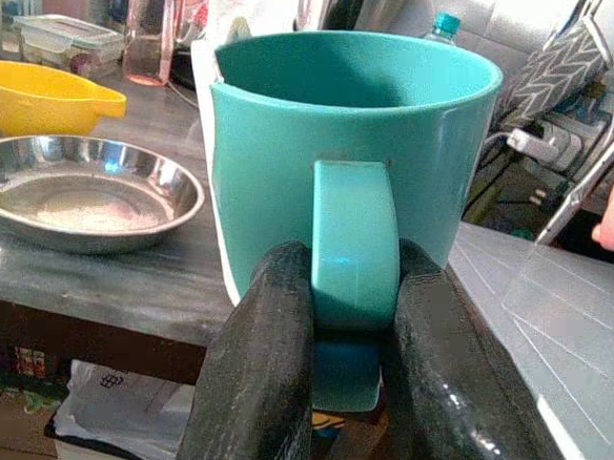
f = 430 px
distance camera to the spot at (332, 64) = 16.1 centimeters
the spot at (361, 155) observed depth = 8.8 centimeters
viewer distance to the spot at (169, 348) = 26.9 centimeters
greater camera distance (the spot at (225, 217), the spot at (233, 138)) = the spot at (225, 217)
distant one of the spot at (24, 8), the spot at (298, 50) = the spot at (24, 8)
